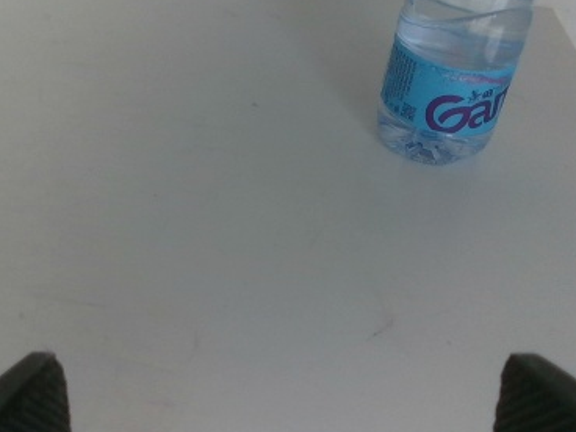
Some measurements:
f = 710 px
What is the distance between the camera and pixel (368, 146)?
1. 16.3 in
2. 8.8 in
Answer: 1. 16.3 in
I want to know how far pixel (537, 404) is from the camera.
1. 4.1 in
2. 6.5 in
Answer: 1. 4.1 in
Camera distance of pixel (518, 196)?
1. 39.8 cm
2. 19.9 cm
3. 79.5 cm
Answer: 1. 39.8 cm
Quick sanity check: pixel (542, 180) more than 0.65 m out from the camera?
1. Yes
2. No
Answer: 2. No
